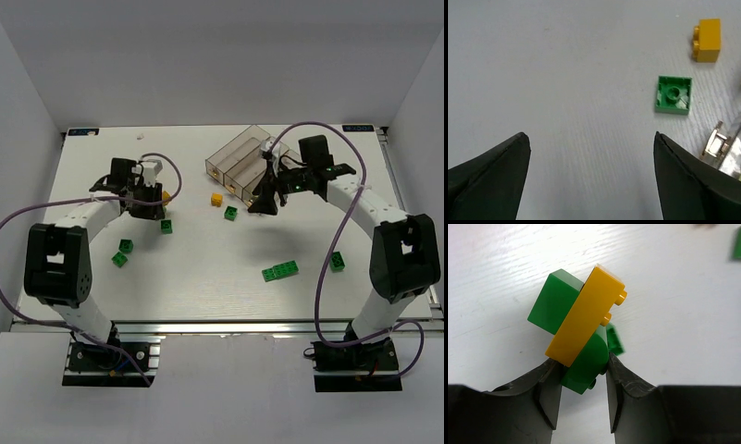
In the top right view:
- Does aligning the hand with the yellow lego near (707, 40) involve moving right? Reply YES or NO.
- YES
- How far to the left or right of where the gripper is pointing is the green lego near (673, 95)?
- 7.4 cm right
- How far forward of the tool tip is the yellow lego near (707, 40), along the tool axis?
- 14.0 cm
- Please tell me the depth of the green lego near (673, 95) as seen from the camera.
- 28.7 cm
